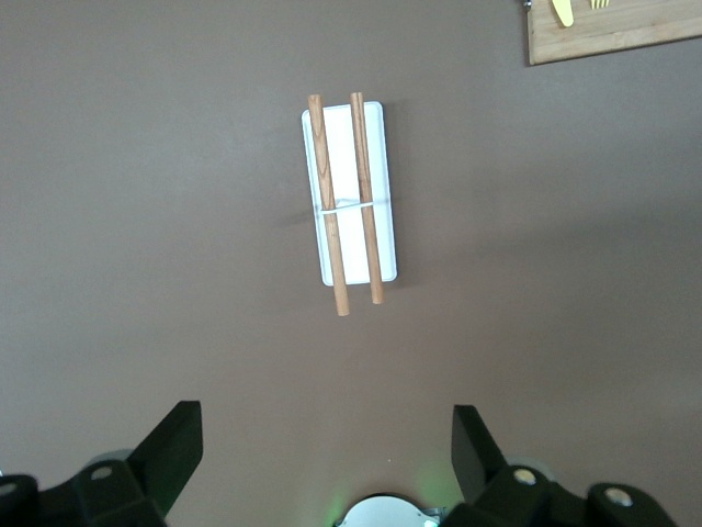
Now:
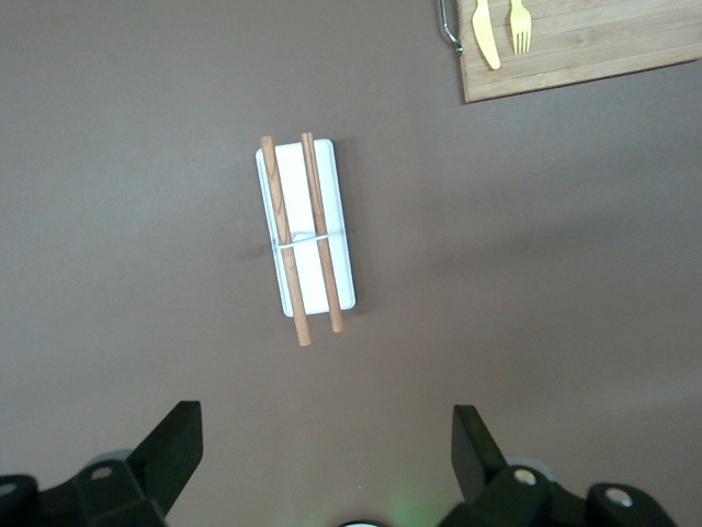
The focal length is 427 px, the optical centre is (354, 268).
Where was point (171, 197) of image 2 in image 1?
[215, 157]
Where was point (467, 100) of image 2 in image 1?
[532, 62]
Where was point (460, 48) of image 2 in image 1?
[528, 2]
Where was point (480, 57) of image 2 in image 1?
[551, 12]
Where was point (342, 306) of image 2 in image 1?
[384, 278]
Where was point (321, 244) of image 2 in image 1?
[366, 211]
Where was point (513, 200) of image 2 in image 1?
[575, 174]
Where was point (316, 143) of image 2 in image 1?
[365, 105]
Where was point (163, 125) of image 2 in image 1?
[210, 83]
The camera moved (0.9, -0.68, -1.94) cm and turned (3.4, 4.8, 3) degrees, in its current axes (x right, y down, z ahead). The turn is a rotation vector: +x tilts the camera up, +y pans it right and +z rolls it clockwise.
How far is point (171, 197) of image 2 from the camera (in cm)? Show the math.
Match in image 1: (215, 157)
Lens distortion: small
With the camera's turn undone = (215, 157) rotated by (-3.4, -4.8, -3) degrees = (171, 189)
Shift in y = 189 - 197 = -8 px, too small to triangulate
Depth by eye ≈ 58.7 cm
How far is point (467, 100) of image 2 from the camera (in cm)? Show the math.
Match in image 1: (532, 62)
Lens distortion: small
With the camera's turn undone = (532, 62) rotated by (-3.4, -4.8, -3) degrees = (478, 90)
Shift in x = 478 - 467 = 11 px
Pixels from centre = 478 - 354 = 124 px
Depth = (focal length * move right - pixels from centre * move ahead) / shift = (427 * 0.9 - 124 * (-1.94)) / 11 = (384.3 - (-240.56)) / 11 = 624.86 / 11 = 56.8 cm
